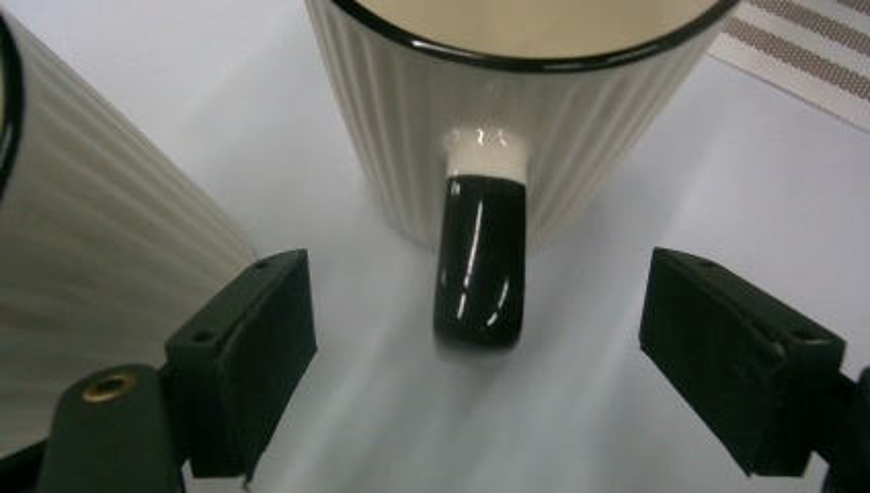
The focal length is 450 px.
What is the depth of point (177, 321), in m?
0.092
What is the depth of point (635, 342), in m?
0.145
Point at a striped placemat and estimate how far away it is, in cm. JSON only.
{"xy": [795, 42], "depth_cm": 18.7}
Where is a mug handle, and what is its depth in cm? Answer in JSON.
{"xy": [481, 253], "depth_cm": 7.2}
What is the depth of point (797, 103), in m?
0.176
